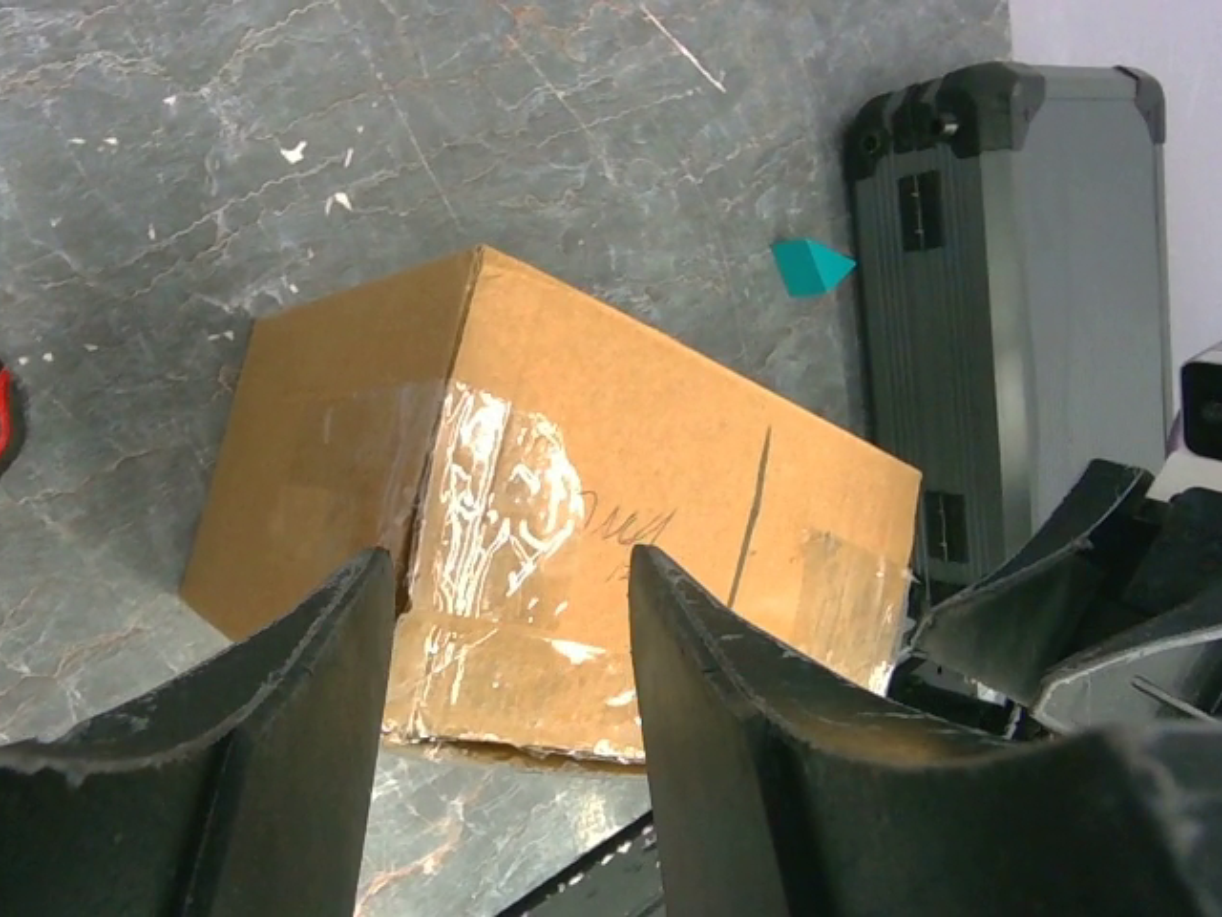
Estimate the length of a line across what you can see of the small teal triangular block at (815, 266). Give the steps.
True span ~ 4.3 cm
Opposite edges: (780, 270), (854, 262)
Span in the image = sqrt((854 - 780)**2 + (270 - 262)**2) = 74 px
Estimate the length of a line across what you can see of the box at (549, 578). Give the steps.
True span ~ 10.8 cm
Opposite edges: (504, 744), (623, 313)
Span in the image = sqrt((623 - 504)**2 + (744 - 313)**2) = 447 px
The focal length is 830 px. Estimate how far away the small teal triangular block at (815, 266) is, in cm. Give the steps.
Depth = focal length * true span / span in the image = 830 * 4.3 / 74 = 48.2 cm
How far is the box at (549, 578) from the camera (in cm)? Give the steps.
Depth = focal length * true span / span in the image = 830 * 10.8 / 447 = 20.1 cm
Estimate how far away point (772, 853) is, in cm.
6.6
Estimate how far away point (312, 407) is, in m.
0.215
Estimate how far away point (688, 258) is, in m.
0.442
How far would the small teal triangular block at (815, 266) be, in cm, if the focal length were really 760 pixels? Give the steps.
Depth = focal length * true span / span in the image = 760 * 4.3 / 74 = 44.2 cm
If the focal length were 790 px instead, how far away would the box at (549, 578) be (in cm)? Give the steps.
Depth = focal length * true span / span in the image = 790 * 10.8 / 447 = 19.1 cm
